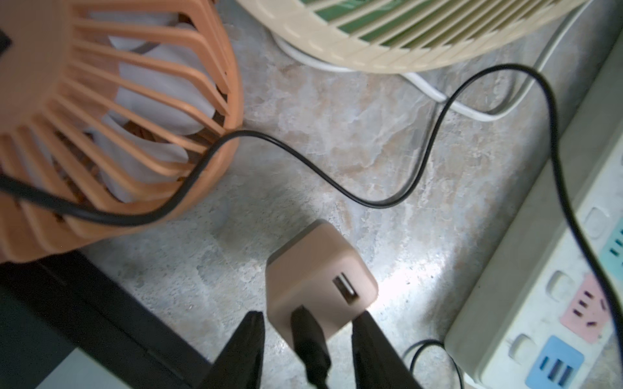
Question: move needed by the fingertips to reach the small orange fan seen at [101, 118], gripper frame
Measure in cm.
Answer: 7.1 left, 7.7 up, 1.6 forward

